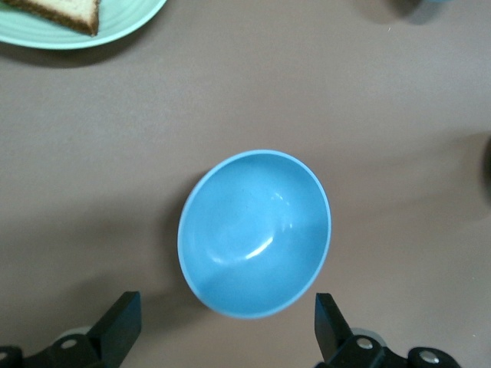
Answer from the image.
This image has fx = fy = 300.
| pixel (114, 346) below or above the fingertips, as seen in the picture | below |
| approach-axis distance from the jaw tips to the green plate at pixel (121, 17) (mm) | 75 |
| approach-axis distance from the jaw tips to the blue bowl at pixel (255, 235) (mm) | 122 |
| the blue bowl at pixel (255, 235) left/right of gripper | right |
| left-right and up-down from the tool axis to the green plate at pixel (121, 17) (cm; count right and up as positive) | (-8.5, 18.5) |
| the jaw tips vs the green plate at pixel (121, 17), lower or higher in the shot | lower |
